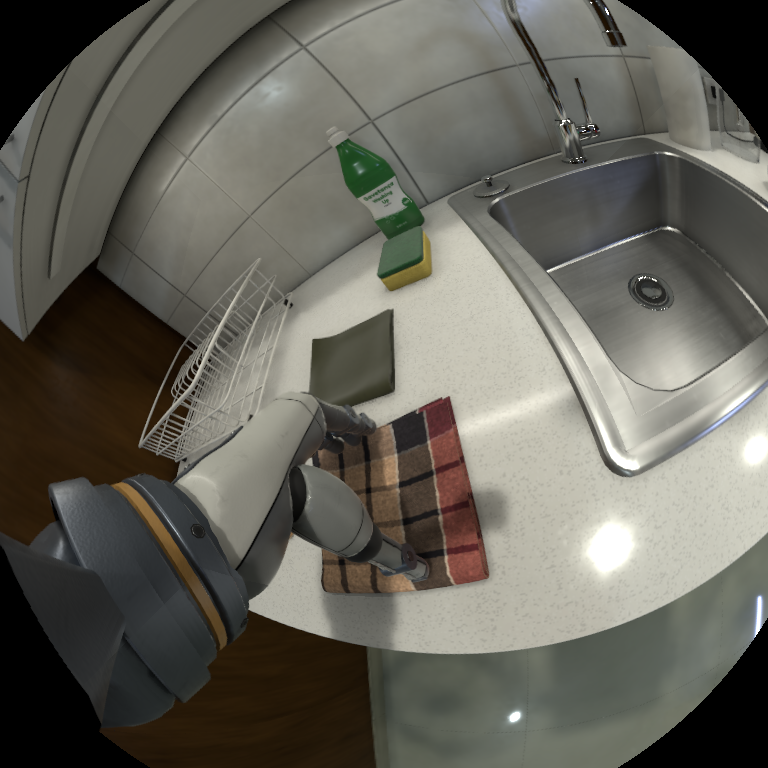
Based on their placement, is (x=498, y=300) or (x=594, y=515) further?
(x=498, y=300)

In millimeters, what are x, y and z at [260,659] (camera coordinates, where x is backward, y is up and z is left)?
(-426, -791, 355)

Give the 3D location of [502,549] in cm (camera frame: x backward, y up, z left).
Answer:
(-13.7, -10.4, -7.4)

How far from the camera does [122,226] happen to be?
0.350 meters

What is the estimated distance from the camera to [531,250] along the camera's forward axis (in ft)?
1.292

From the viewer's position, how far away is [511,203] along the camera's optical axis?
1.093ft

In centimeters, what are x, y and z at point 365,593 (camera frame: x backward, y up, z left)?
(-16.6, -16.2, 1.4)

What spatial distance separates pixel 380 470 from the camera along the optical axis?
215mm

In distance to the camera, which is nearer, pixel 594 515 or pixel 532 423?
pixel 594 515

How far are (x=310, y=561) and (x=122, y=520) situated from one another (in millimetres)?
220

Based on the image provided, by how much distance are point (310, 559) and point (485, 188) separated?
0.562 m

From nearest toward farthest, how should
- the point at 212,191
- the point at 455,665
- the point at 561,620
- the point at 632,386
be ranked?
the point at 561,620 < the point at 632,386 < the point at 212,191 < the point at 455,665

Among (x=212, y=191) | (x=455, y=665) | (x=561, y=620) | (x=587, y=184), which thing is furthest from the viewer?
(x=455, y=665)

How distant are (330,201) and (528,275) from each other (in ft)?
1.313

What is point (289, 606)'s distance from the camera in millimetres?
189

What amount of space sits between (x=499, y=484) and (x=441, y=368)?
4.50 inches

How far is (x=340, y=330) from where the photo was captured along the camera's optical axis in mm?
368

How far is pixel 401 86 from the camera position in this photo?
0.251 m

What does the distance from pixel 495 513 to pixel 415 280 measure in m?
0.276

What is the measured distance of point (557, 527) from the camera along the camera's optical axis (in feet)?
0.409

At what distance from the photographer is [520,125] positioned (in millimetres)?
289

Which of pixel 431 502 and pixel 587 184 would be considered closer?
pixel 431 502

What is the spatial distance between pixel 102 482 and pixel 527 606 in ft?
2.510
